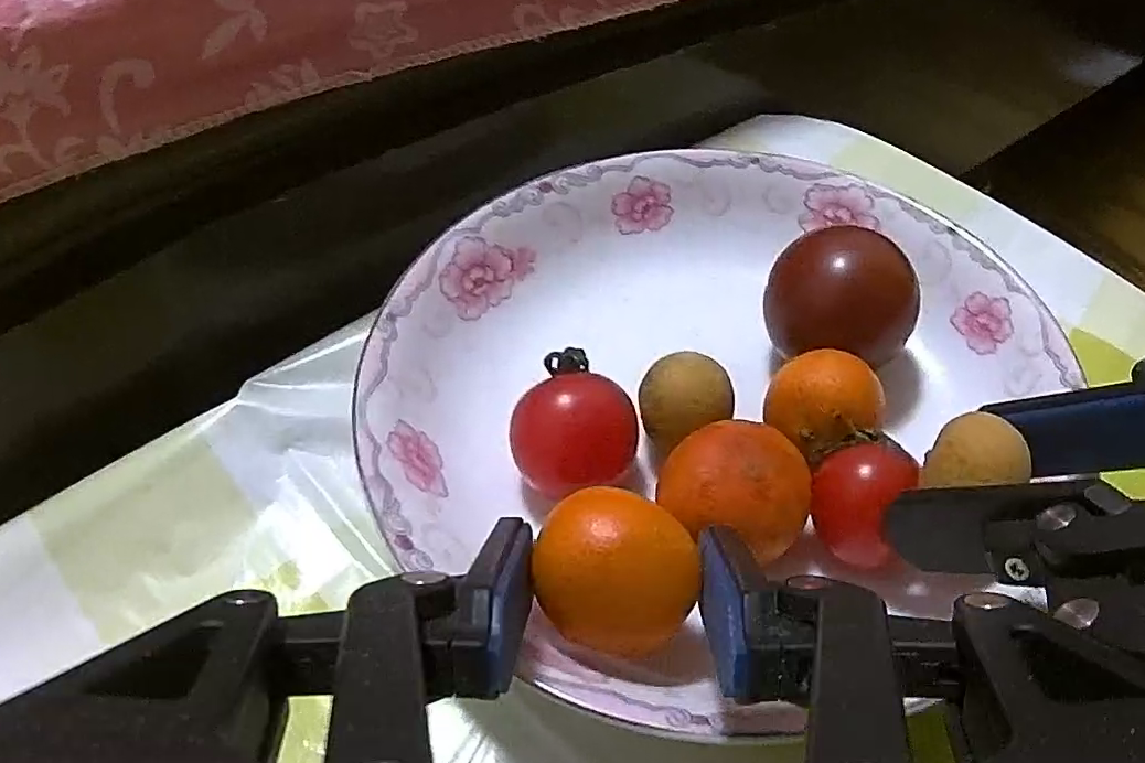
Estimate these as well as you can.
If this photo were flipped upside down, would the small orange at pixel column 612, row 567 appear below the small tan fruit at pixel column 686, row 387?
no
Which way should the glossy green-and-white checked cloth at pixel column 238, row 497 be pushed to move it toward the middle of the photo, left or right?
right
